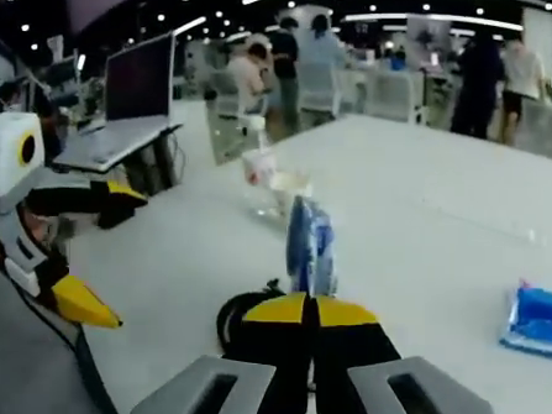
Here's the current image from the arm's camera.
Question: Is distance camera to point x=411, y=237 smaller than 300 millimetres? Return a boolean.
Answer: false

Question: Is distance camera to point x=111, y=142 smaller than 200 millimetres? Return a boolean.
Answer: false

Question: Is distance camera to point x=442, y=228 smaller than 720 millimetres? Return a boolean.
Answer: true

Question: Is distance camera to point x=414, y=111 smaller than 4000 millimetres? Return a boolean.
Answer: true

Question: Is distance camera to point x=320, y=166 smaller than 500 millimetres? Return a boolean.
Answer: false

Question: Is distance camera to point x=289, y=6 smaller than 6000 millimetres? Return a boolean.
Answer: true

